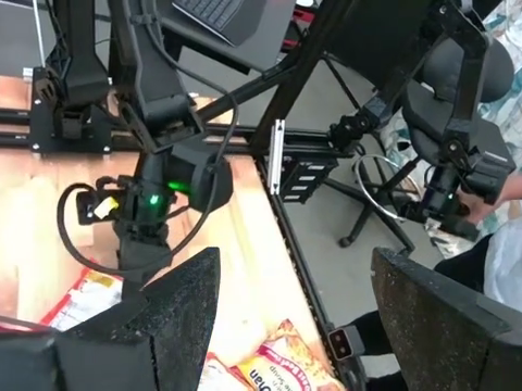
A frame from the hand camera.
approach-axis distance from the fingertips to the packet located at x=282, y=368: 287 mm.
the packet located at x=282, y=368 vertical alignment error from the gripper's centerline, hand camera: Down 339 mm.
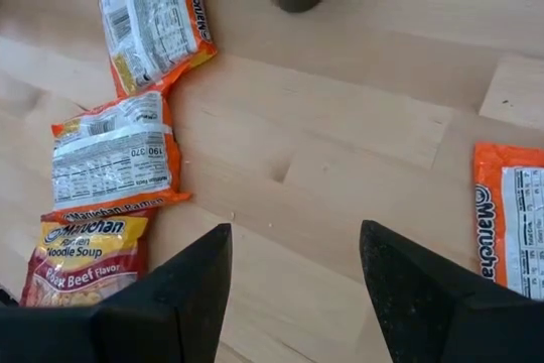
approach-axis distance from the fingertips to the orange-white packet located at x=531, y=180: 99 mm.
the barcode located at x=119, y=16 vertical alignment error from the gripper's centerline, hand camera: Up 92 mm.
